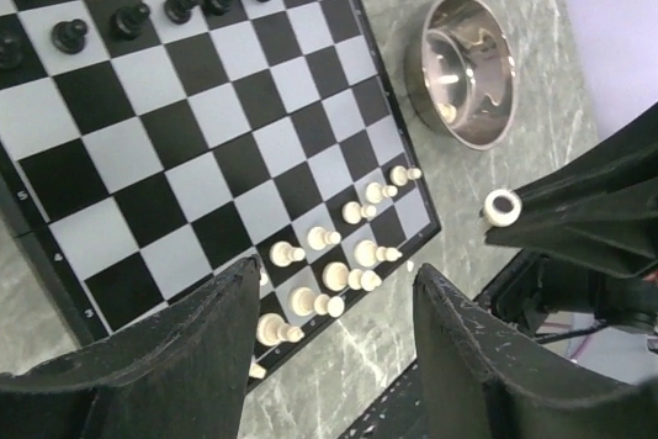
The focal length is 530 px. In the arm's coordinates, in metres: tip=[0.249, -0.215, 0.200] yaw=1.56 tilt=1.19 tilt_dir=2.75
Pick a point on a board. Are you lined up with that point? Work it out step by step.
Board: at (171, 146)
Going straight down, the gripper lands at: (119, 275)
Error right in the picture ≈ 0.022 m
Error up in the picture ≈ 0.072 m
Picture right, in the arm's axes = (cos(yaw), sin(yaw)) = (cos(1.56), sin(1.56)) = (0.011, 1.000)
Picture up, in the arm's axes = (-sin(yaw), cos(yaw)) = (-1.000, 0.011)
Move = error right × picture right + error up × picture up = 0.022 × (0.011, 1.000) + 0.072 × (-1.000, 0.011) = (-0.072, 0.023) m
New position = tip + move = (0.249, -0.215) + (-0.072, 0.023) = (0.177, -0.192) m
Length of the move = √((-0.072)² + 0.023²) = 0.076 m
Lined up (within 0.02 m)? 0.076 ≥ 0.02, so no
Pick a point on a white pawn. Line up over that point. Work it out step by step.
White pawn: at (287, 254)
Going straight down, the gripper lands at: (119, 275)
Error right in the picture ≈ 0.098 m
Error up in the picture ≈ 0.015 m
Picture right, in the arm's axes = (cos(yaw), sin(yaw)) = (cos(1.56), sin(1.56)) = (0.011, 1.000)
Picture up, in the arm's axes = (-sin(yaw), cos(yaw)) = (-1.000, 0.011)
Move = error right × picture right + error up × picture up = 0.098 × (0.011, 1.000) + 0.015 × (-1.000, 0.011) = (-0.014, 0.098) m
New position = tip + move = (0.249, -0.215) + (-0.014, 0.098) = (0.235, -0.117) m
Length of the move = √((-0.014)² + 0.098²) = 0.099 m
Lined up already (within 0.02 m)? 0.099 ≥ 0.02, so no
